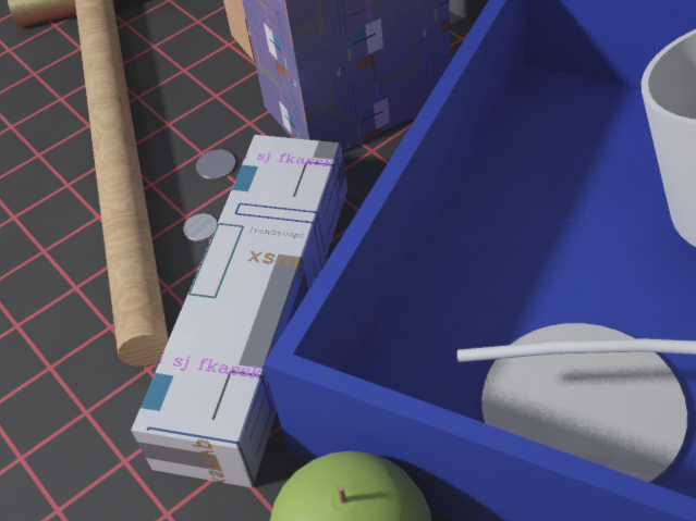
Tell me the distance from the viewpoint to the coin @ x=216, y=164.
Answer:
573 mm
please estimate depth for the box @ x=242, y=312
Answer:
457 mm
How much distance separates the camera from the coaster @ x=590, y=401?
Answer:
445 mm
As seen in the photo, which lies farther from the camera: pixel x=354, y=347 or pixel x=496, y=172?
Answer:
Pixel x=496, y=172
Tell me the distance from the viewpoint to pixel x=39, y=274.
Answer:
535 mm
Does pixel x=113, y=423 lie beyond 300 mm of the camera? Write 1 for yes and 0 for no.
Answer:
1
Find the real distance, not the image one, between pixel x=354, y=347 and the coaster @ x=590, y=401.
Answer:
110 mm
